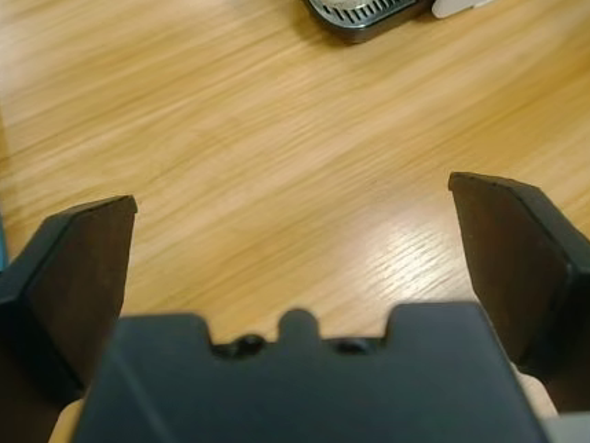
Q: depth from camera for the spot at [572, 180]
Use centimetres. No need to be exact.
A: 33 centimetres
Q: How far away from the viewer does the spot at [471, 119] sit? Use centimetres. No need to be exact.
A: 33 centimetres
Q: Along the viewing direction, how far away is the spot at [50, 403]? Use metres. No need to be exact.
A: 0.08 metres
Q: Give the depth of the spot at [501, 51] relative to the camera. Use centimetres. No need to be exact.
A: 35 centimetres
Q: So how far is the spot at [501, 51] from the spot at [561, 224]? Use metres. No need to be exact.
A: 0.32 metres
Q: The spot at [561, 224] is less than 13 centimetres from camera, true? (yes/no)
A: Yes
